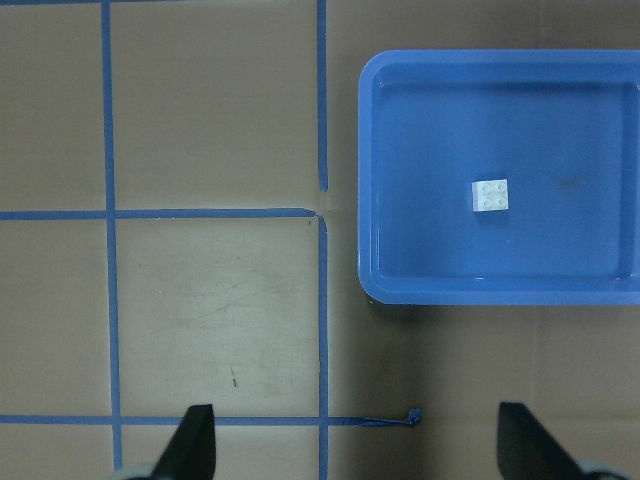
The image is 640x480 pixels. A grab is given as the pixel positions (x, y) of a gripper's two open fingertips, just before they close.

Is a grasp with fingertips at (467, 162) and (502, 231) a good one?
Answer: Yes

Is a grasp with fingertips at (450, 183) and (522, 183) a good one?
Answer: Yes

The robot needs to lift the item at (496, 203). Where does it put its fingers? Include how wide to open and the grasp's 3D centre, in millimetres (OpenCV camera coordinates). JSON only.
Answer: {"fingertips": [[461, 197], [512, 194]], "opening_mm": 55, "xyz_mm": [180, -48, 512]}

